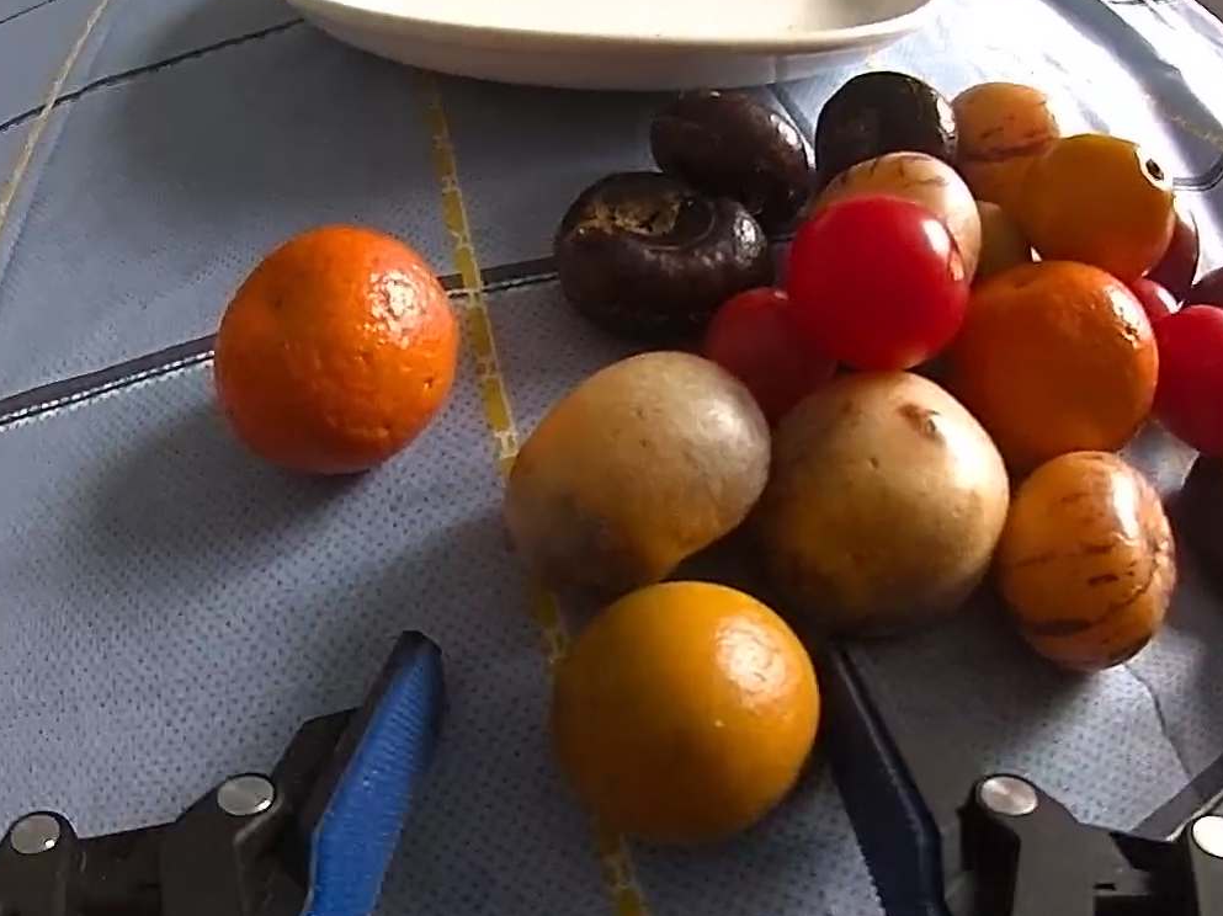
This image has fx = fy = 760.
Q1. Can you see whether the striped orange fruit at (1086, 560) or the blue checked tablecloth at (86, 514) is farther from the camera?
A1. blue checked tablecloth

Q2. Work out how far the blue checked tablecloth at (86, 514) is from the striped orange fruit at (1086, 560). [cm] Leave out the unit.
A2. 19.0

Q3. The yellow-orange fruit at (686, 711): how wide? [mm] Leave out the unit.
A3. 36

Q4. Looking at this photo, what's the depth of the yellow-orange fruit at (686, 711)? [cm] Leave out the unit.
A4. 8.8

